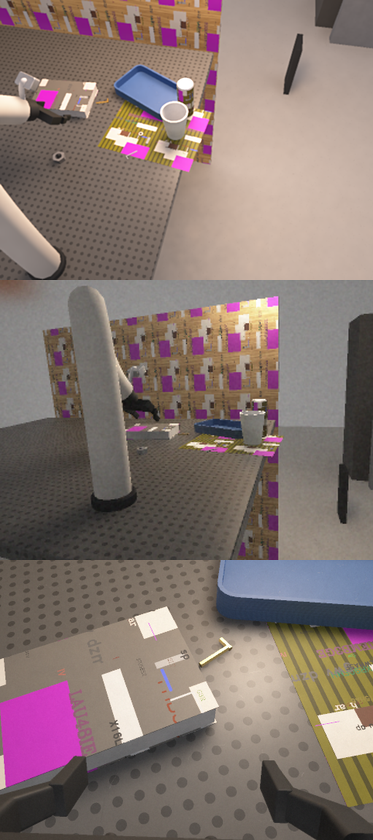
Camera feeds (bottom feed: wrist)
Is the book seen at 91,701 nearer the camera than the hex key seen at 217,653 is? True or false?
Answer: True
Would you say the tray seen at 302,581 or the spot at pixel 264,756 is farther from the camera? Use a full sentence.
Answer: Comparing the tray seen at 302,581 with the spot at pixel 264,756, the object at greater depth is the tray seen at 302,581.
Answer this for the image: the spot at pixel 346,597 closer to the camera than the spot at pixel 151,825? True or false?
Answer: False
